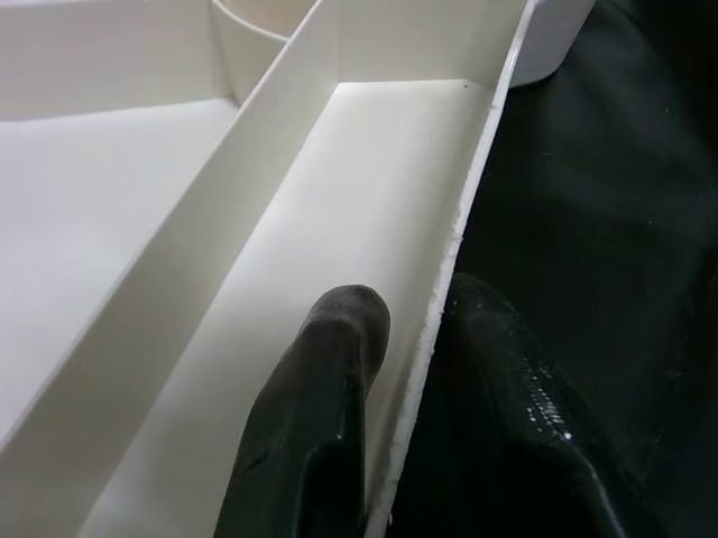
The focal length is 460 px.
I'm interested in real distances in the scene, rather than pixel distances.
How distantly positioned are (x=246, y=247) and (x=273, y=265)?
0.013m

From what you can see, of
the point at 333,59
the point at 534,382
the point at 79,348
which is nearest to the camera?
the point at 534,382

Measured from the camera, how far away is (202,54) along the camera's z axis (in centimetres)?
20.9

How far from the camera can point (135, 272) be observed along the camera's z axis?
0.113 metres

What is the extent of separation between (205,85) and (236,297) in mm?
122

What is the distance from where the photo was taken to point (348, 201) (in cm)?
18.0

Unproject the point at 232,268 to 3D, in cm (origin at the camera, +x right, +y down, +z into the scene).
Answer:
(-4.7, 0.0, 16.2)

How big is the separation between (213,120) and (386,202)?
0.097 metres

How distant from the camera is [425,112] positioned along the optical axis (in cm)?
20.0

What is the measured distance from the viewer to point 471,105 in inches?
7.72

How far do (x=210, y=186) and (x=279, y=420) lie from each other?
0.095 meters

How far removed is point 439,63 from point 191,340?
0.154 m

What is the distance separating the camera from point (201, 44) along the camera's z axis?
20.5cm

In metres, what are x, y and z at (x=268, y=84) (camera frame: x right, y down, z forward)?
(-0.034, -0.065, 0.162)

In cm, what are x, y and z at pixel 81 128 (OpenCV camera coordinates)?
(-13.8, -6.8, 22.0)

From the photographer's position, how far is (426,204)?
0.168 meters

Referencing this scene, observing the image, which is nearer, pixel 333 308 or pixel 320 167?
pixel 333 308

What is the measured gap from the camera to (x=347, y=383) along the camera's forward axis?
0.208 feet

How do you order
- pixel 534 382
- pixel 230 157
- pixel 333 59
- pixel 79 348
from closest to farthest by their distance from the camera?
1. pixel 534 382
2. pixel 79 348
3. pixel 230 157
4. pixel 333 59

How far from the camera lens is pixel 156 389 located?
0.443 ft

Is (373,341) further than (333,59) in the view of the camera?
No

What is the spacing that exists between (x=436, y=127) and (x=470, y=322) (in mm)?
139

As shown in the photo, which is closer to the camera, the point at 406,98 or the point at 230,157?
the point at 230,157
